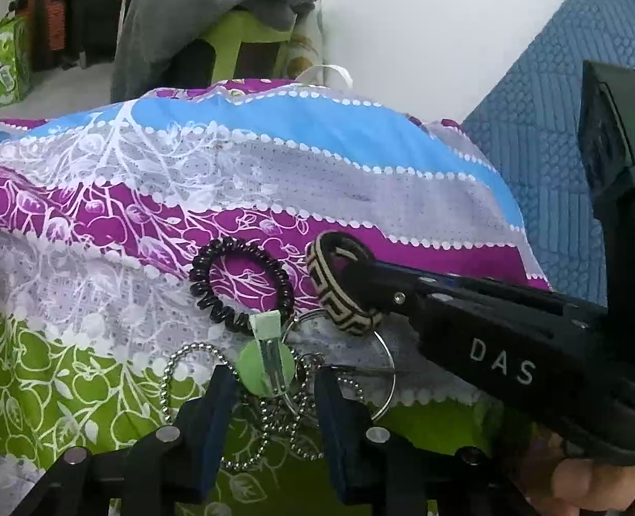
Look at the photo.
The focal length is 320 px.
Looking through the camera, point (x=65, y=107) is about 76.1 centimeters away.
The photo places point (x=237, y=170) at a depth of 18.7 centimeters.
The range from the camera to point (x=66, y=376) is 8.8 centimeters.
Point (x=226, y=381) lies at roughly 10.0 centimeters from the camera.
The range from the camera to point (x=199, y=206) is 17.0 centimeters.
